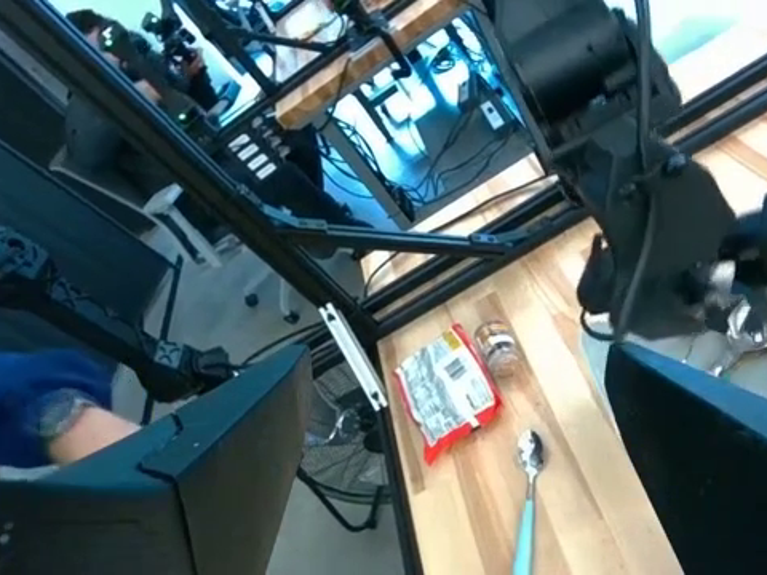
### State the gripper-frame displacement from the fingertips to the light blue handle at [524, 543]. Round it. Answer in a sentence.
The fingertips will meet the light blue handle at [524, 543] after a gripper-frame move of 9 cm to the right, 34 cm down and 27 cm forward.

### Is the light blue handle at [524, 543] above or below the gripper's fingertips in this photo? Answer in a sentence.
In the photo, the light blue handle at [524, 543] is below the gripper's fingertips.

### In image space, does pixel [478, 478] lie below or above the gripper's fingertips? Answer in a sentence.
In the frame, pixel [478, 478] is below the gripper's fingertips.

